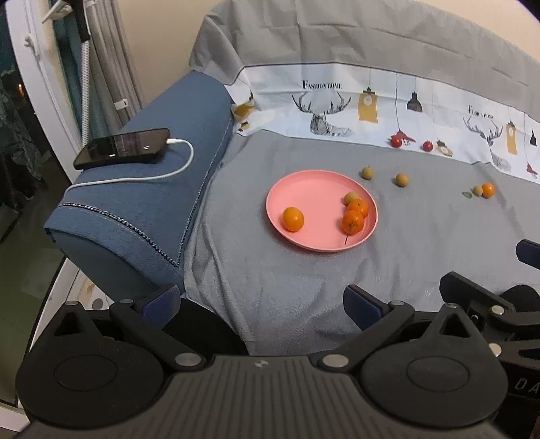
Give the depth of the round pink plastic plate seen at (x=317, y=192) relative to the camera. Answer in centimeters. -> approximately 47.7 cm
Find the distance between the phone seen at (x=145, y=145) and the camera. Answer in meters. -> approximately 0.333 m
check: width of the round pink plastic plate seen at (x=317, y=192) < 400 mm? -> yes
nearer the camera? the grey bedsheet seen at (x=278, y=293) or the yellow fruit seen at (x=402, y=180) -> the grey bedsheet
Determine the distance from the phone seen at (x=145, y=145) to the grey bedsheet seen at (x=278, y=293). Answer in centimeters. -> approximately 29.4 cm
